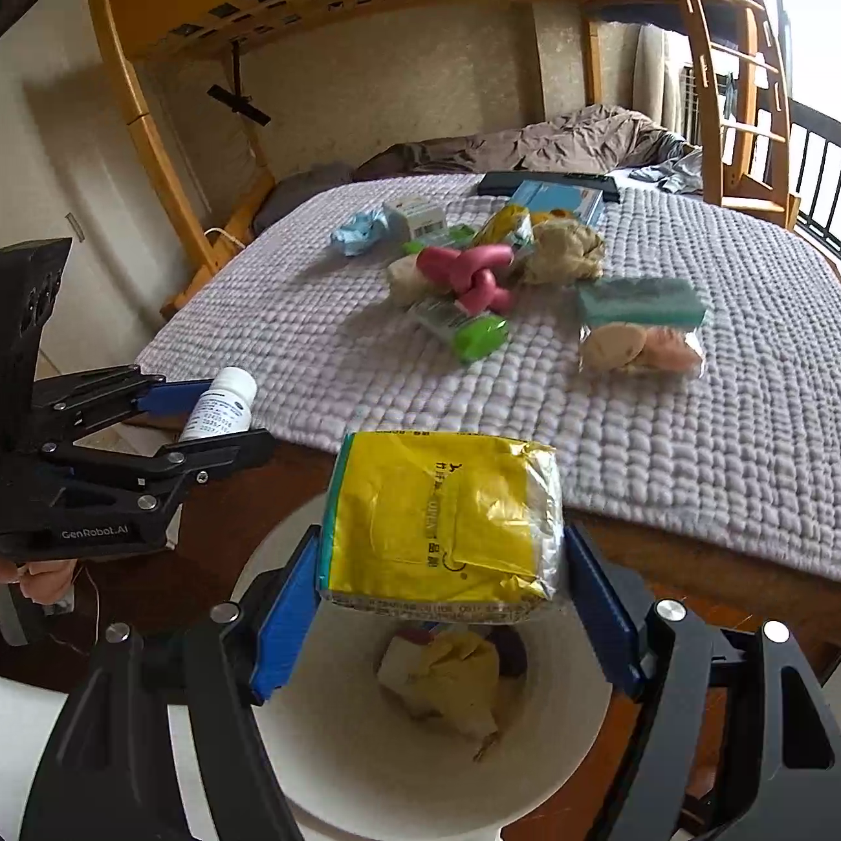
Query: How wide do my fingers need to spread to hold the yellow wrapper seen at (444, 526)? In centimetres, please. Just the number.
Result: 6.7
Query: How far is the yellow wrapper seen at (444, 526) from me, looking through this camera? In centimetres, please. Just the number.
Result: 10.8
